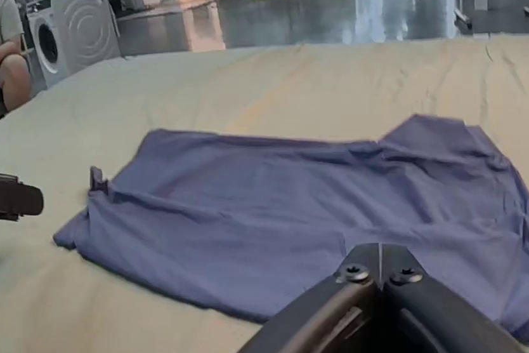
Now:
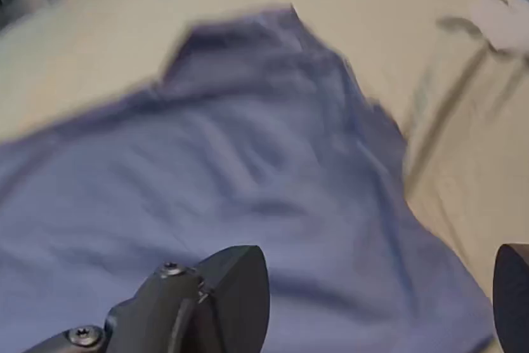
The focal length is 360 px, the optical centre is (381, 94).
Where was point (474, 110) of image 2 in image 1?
out of view
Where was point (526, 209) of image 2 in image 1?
out of view
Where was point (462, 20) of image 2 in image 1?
out of view
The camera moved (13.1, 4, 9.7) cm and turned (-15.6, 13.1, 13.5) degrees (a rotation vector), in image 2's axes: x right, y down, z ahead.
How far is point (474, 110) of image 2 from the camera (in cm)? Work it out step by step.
Same point in image 1: out of view, so can't triangulate
Estimated depth ≈ 27.8 cm
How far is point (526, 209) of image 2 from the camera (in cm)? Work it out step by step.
Same point in image 1: out of view, so can't triangulate
Estimated depth ≈ 21.0 cm
